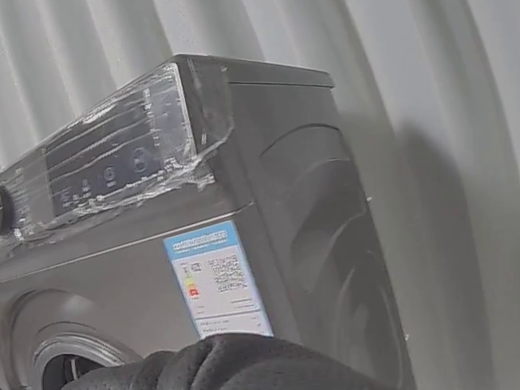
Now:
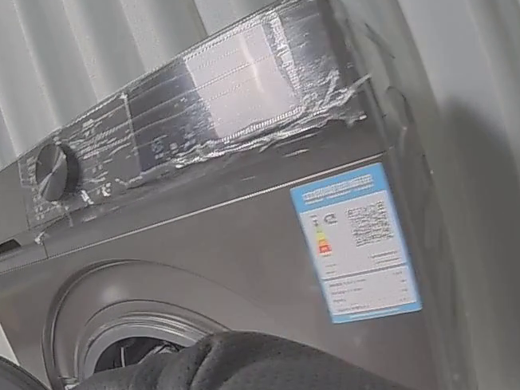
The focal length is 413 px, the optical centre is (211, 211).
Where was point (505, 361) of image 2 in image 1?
[463, 378]
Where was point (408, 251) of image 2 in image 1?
[263, 298]
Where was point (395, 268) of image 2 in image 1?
[251, 313]
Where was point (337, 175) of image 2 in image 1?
[200, 229]
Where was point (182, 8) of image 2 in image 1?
[150, 34]
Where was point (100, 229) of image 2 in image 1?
[33, 261]
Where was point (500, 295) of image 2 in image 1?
[454, 316]
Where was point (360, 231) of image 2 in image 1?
[220, 279]
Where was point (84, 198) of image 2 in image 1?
[17, 235]
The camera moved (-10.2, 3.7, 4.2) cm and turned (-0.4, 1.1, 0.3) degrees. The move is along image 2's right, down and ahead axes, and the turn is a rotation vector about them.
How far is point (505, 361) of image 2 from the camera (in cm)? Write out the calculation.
In image 1: (463, 378)
Lens distortion: too large to triangulate
Estimated depth: about 74.4 cm
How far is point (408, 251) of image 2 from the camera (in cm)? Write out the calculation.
In image 1: (263, 298)
Lens distortion: too large to triangulate
Estimated depth: about 26.9 cm
